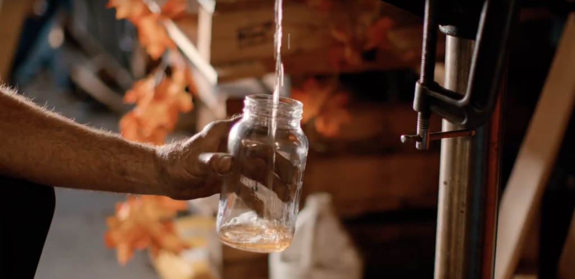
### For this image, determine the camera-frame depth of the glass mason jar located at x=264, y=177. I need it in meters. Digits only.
1.105

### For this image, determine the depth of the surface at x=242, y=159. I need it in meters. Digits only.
1.091

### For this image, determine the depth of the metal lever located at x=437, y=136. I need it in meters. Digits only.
0.925

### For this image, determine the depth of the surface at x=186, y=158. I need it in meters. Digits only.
1.067

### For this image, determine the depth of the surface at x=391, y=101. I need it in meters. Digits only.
1.599

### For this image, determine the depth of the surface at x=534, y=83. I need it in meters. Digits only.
1.630

